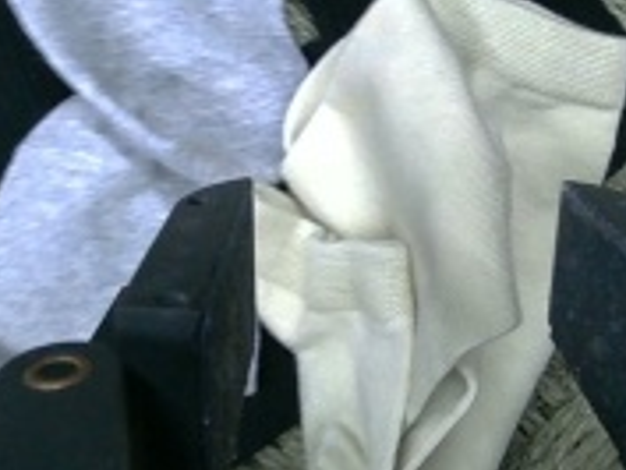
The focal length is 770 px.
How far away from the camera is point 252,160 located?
7.67 inches

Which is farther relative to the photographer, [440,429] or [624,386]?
[440,429]

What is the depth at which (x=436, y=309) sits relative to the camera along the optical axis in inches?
6.68

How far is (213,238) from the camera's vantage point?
0.284 ft

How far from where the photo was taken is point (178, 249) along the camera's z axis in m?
0.084

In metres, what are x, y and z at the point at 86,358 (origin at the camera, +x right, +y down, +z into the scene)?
(-0.021, 0.011, 0.073)

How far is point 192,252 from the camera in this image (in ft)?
0.274

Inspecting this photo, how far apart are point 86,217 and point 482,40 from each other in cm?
10.7

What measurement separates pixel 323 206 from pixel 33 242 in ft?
0.239

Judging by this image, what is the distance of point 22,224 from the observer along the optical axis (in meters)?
0.194

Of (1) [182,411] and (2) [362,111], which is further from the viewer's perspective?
(2) [362,111]

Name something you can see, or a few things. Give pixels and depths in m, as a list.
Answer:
- socks (422, 302): 0.171 m
- cream sock (440, 196): 0.170 m

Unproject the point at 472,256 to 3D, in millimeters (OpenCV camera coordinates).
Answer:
(35, 5, 168)

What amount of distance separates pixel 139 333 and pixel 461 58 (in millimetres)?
135

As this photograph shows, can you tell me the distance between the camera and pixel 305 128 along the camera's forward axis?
0.620 feet

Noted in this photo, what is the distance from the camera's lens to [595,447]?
7.04 inches

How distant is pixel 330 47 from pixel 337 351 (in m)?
0.083

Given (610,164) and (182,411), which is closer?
(182,411)
